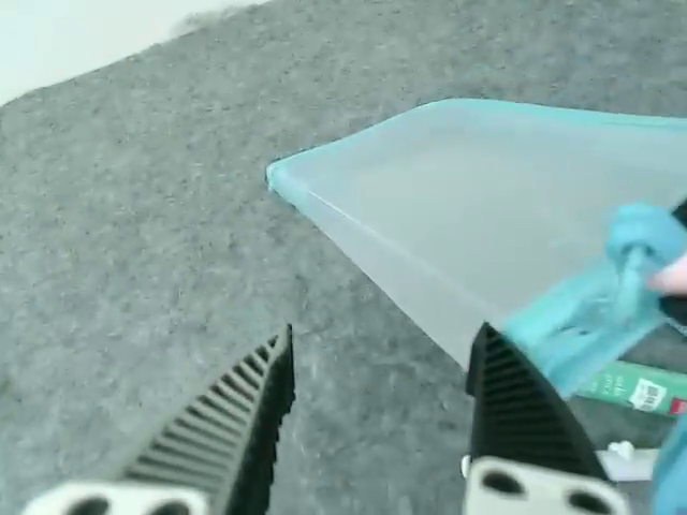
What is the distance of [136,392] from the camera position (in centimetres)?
24.4

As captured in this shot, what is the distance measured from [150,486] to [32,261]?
26.5 centimetres

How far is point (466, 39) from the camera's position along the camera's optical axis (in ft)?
1.017

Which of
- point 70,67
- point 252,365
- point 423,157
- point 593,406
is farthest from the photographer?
point 70,67

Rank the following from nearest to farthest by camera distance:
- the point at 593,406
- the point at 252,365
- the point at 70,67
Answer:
the point at 252,365 < the point at 593,406 < the point at 70,67

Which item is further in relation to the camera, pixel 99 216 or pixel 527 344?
pixel 99 216

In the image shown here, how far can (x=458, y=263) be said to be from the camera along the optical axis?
229 mm

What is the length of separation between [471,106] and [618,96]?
80 millimetres

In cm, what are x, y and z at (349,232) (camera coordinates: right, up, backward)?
(0.4, 1.4, -25.2)

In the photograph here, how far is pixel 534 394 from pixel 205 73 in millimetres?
313

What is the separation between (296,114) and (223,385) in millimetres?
237

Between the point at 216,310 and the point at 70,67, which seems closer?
the point at 216,310

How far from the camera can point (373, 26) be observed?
329 millimetres

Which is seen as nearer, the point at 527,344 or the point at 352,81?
the point at 527,344

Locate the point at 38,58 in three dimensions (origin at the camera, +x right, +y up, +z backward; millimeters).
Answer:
(-211, 140, -336)

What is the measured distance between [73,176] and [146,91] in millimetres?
76

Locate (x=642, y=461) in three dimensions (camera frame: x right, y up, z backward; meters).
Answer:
(0.121, -0.082, -0.196)

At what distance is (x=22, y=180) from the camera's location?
1.042 feet

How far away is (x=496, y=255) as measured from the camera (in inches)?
8.94

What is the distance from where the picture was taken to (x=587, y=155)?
253 mm

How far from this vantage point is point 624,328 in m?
0.118

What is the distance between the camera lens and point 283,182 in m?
0.274
